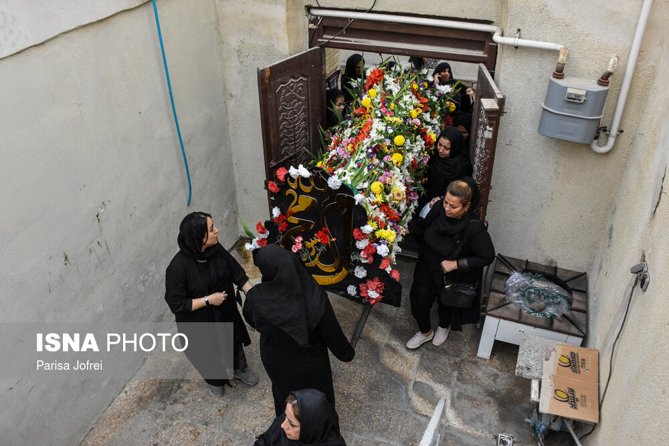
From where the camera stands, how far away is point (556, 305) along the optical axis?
164 inches

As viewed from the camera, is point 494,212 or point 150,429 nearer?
point 150,429

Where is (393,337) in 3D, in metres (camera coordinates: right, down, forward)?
(0.52, 1.01, 4.51)

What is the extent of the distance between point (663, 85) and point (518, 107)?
1.03 m

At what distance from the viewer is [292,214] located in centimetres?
381

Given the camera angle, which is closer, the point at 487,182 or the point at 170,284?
the point at 170,284

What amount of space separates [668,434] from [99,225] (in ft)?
11.3

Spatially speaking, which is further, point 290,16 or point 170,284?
point 290,16

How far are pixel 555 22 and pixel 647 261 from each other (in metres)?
1.87

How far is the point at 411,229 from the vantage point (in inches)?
161

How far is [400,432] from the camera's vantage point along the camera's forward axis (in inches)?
145

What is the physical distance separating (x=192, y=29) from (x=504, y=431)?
402cm

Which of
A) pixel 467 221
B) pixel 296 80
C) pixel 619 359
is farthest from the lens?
pixel 296 80

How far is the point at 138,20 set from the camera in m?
3.68

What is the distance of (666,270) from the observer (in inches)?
98.5

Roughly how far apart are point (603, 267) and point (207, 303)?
120 inches

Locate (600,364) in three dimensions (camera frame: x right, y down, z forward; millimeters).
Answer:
(1758, 938, 3387)

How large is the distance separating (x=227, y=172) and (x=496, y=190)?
2.68 meters

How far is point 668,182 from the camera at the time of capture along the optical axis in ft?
9.21

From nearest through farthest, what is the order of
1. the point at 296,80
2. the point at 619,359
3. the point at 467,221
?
the point at 619,359, the point at 467,221, the point at 296,80

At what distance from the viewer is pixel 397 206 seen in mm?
4066

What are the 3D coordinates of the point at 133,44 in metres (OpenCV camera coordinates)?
(-1.44, -1.28, 3.67)

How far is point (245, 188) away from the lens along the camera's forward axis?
553cm
